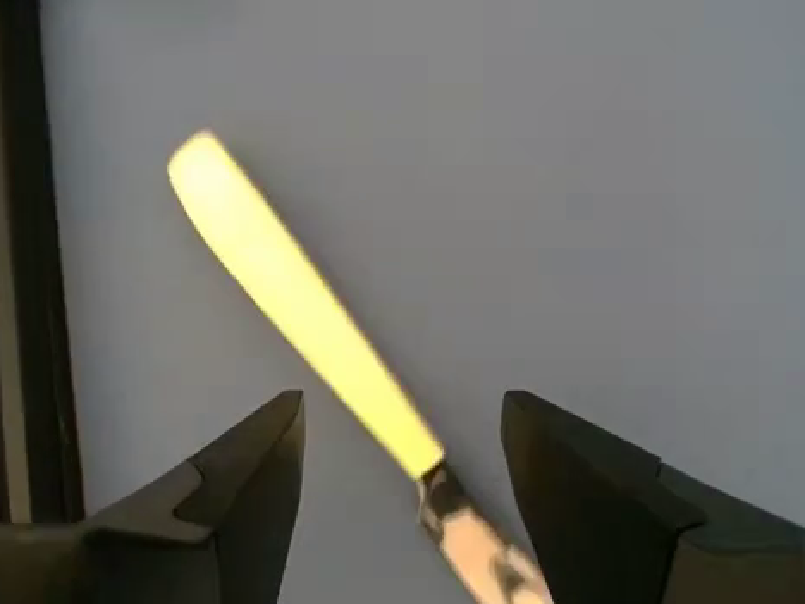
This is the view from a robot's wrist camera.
What's the distance between the gripper's fingertips and the pale yellow knife at pixel column 294, row 302? Answer in centimeters.
Roughly 5.3 cm
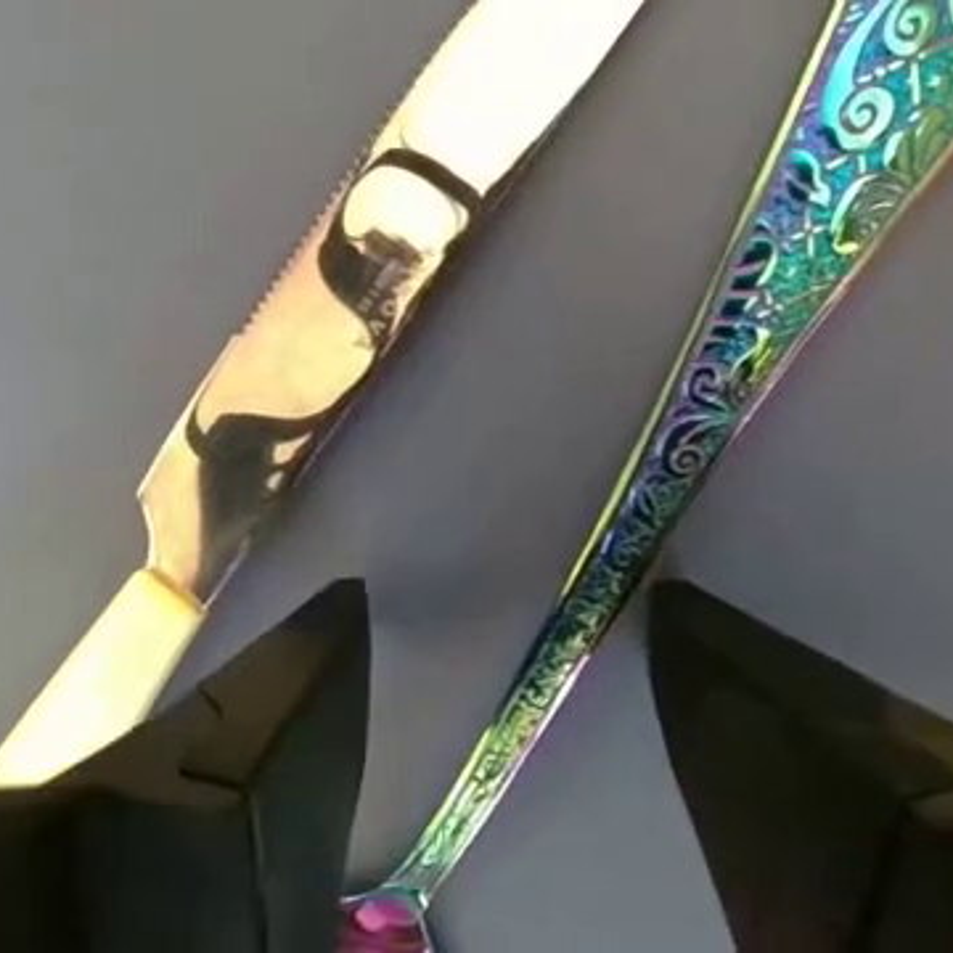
What's the distance between the gripper's fingertips and the pale-handled knife at pixel column 318, row 292? Answer in centimeters.
Roughly 4.8 cm
